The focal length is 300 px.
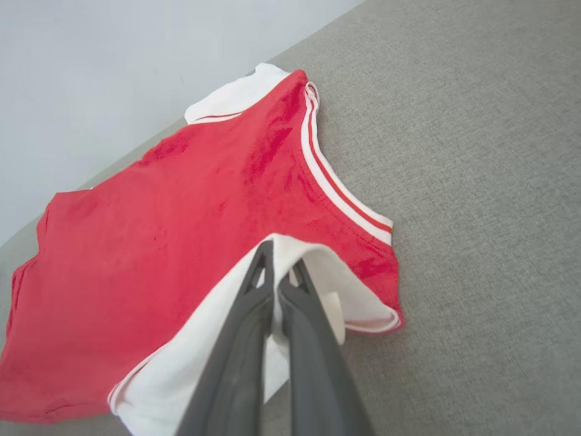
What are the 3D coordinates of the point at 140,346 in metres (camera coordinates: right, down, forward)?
(-0.117, 0.100, 0.228)

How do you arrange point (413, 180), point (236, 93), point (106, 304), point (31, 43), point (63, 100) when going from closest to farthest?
point (413, 180), point (106, 304), point (236, 93), point (31, 43), point (63, 100)

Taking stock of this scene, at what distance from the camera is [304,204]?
0.727ft

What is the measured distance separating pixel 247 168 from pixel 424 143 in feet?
0.454

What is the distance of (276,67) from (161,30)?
300mm

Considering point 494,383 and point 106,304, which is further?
point 106,304

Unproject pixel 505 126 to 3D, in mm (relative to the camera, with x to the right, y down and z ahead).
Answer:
(137, -58, 188)

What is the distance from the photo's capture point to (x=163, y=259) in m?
0.259

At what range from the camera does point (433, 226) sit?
0.178 m

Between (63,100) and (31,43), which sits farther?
(63,100)

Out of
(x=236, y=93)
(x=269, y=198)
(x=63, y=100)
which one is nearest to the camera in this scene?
(x=269, y=198)

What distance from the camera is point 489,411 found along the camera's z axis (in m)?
0.135

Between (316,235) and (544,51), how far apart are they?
210 millimetres

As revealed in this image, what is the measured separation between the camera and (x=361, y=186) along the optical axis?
0.693 ft

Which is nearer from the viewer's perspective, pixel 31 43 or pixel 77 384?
pixel 77 384

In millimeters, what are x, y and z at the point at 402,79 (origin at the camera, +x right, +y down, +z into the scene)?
(94, -118, 251)

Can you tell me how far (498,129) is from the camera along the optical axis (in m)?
0.189

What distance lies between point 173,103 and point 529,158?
0.613 metres

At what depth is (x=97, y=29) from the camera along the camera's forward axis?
0.492 metres

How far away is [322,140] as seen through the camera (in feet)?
0.826

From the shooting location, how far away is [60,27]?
0.480m

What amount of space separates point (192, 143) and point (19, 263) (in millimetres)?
342

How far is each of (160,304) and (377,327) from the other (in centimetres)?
17.0
